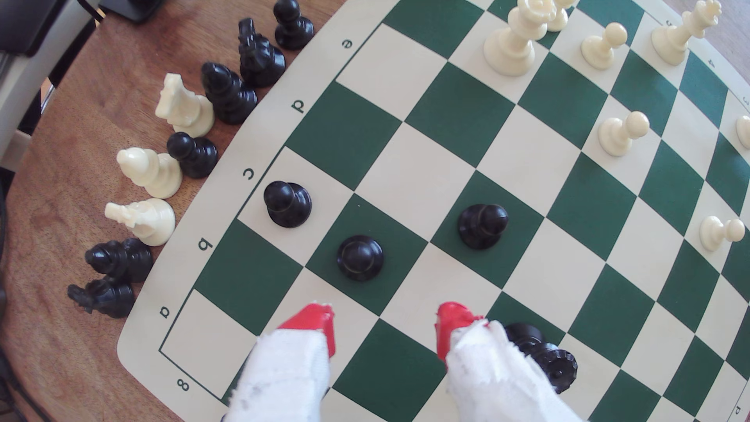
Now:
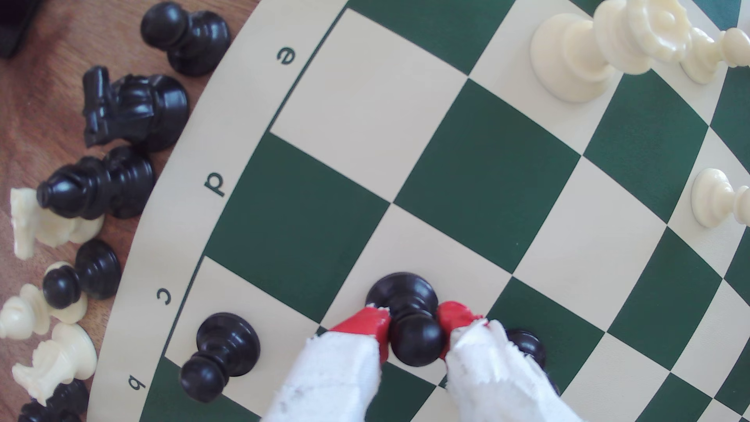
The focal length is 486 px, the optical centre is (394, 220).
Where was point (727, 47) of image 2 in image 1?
[608, 36]
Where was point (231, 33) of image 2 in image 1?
[315, 30]
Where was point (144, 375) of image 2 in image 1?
[213, 239]
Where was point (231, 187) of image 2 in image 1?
[308, 108]
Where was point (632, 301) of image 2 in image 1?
[560, 200]
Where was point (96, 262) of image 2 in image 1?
[204, 147]
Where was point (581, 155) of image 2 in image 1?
[516, 104]
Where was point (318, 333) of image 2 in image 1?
[351, 200]
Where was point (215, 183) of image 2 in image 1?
[298, 105]
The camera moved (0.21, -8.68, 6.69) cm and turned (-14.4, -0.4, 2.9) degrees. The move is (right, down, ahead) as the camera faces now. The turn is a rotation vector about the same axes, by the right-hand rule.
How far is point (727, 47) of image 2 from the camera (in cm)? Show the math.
Same point in image 1: (608, 36)
Lens distortion: too large to triangulate
Estimated depth ~ 9.2 cm
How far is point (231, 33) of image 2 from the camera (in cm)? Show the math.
Same point in image 1: (315, 30)
Lens distortion: too large to triangulate
Estimated depth ~ 11.3 cm
